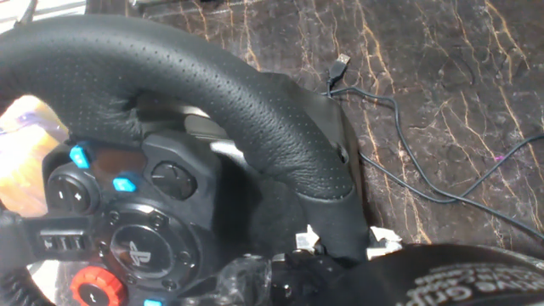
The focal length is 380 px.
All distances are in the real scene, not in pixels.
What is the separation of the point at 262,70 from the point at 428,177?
23.4 centimetres

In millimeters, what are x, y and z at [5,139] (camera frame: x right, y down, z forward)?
(-277, -16, 393)

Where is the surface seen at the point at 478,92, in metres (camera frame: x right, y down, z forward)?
(0.224, -0.070, 0.431)

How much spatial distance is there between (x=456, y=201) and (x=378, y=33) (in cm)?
22.6

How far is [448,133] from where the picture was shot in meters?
0.42

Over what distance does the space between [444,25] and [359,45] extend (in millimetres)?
106

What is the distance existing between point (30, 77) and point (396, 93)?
1.203 feet

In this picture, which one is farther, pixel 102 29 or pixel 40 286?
pixel 40 286

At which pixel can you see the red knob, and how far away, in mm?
[92,285], 248 mm

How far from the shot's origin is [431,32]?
1.544 feet

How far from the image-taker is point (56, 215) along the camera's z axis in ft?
0.79

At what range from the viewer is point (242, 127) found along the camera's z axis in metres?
0.17

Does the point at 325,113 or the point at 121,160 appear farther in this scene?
the point at 325,113

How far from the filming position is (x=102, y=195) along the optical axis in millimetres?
227

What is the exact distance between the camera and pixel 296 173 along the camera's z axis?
174 mm

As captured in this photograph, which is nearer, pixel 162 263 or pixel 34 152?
pixel 162 263

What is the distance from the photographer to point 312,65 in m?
0.48

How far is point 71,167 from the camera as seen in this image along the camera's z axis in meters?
0.22
